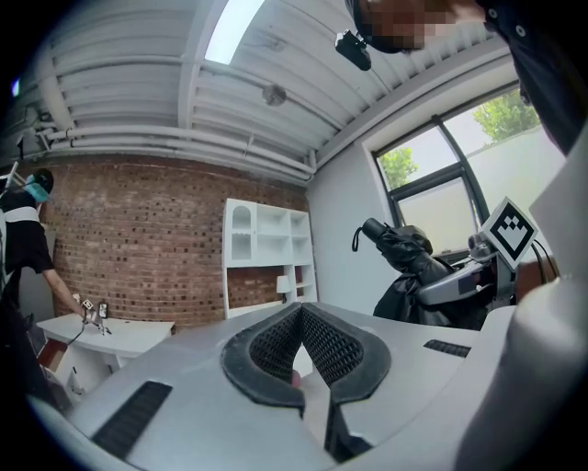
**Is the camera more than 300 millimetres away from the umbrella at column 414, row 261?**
no

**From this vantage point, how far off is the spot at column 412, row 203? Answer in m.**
roughly 1.306 metres

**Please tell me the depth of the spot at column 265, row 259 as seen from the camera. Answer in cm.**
roughly 157.1 centimetres

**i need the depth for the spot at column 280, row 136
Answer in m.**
roughly 1.668 metres

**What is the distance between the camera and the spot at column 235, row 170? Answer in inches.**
roughly 66.1 inches

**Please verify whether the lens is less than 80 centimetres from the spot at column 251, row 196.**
no

